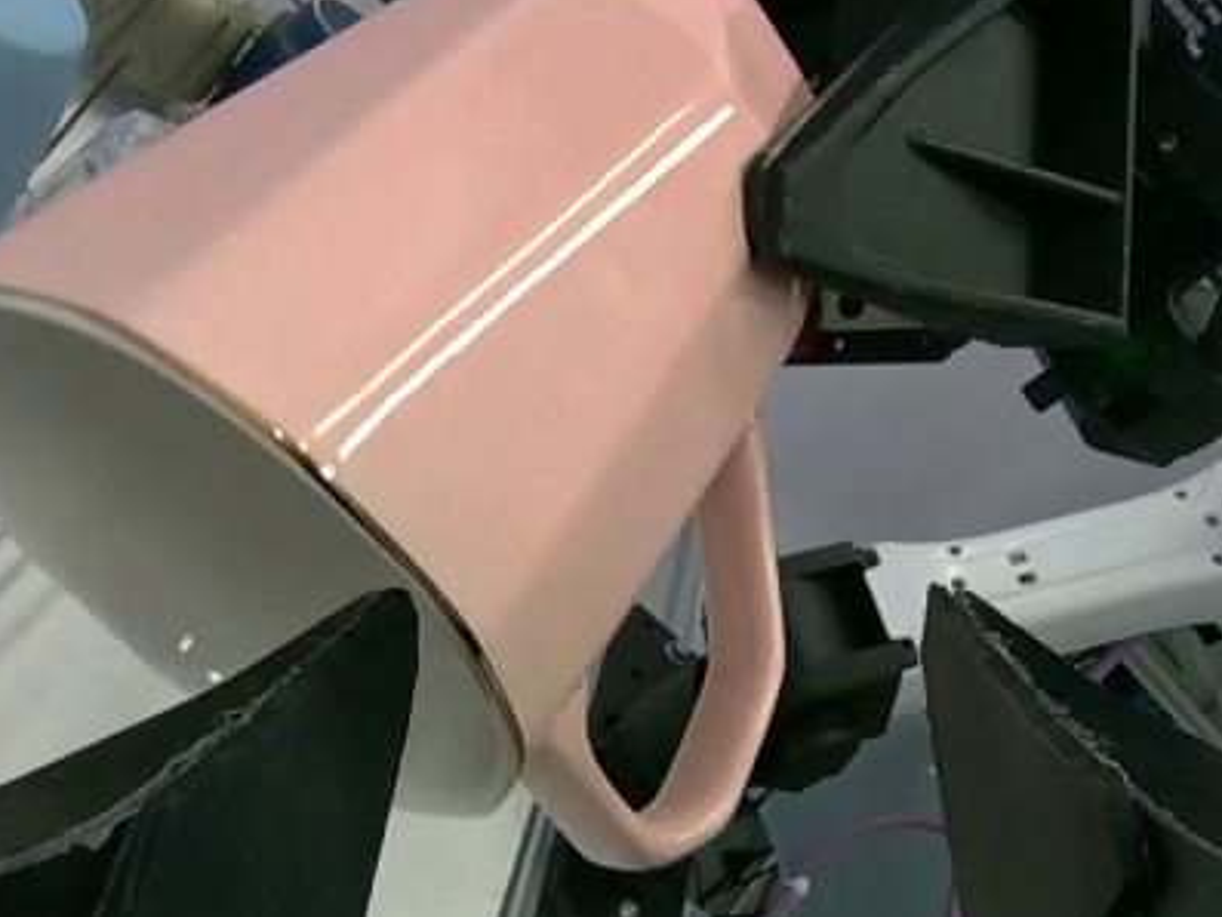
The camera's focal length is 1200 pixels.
Prompt: Tell me the distance between the mug at (429, 321) and the thin handle at (709, 776). I need it in millimetres. Answer in JSON.
Response: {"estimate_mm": 89}

Prompt: will need to grip the mug at (429, 321), how wide is it
I need it in millimetres. Answer in JSON.
Response: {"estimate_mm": 103}

Prompt: How far does the camera sit from the mug at (429, 321)? I need it in millimetres. Answer in JSON.
Response: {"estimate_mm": 114}

Prompt: Tell me the distance between the camera and the thin handle at (709, 776). I need it in millimetres. Answer in JSON.
Response: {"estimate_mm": 175}

